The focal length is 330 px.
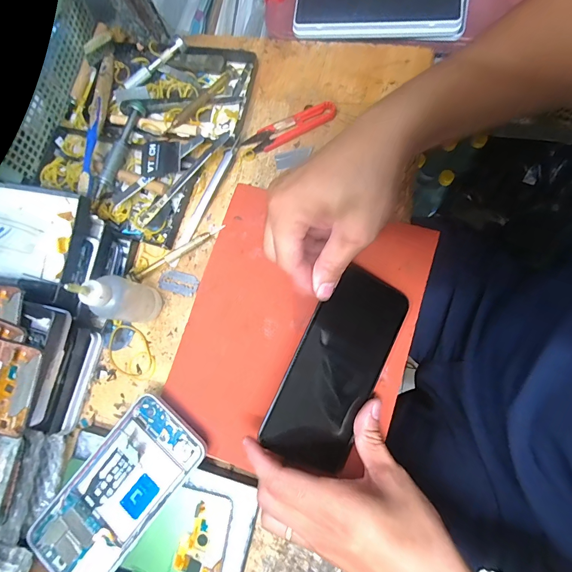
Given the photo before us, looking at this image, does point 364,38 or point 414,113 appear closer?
point 414,113

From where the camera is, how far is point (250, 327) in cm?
31.4

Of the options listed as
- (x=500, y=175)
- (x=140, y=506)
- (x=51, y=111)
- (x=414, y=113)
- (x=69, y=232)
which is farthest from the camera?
(x=500, y=175)

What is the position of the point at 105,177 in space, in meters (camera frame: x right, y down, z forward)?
(-0.180, -0.109, 0.329)

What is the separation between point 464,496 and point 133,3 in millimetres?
597

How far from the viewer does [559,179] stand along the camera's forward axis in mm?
646

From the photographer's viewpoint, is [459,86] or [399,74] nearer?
[459,86]

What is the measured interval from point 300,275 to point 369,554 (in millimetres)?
189

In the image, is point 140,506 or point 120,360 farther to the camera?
point 120,360

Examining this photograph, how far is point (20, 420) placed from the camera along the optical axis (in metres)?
0.252

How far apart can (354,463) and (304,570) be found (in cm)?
9.8

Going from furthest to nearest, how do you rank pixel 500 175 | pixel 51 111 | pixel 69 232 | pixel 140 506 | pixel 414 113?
pixel 500 175 > pixel 51 111 > pixel 69 232 > pixel 140 506 > pixel 414 113

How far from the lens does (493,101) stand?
0.220 meters

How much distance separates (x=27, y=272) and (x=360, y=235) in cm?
30.5

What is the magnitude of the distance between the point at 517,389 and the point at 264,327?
24.8 cm

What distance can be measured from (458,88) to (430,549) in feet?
0.963

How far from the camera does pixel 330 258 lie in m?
0.242

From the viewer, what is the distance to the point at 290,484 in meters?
0.228

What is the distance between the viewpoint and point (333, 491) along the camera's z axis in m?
0.221

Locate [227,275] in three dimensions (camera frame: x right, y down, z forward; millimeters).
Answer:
(-58, -11, 324)

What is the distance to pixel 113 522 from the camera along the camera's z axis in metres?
0.278

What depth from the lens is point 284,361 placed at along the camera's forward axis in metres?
0.306

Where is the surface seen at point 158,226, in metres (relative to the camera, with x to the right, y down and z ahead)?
(-0.131, -0.062, 0.339)
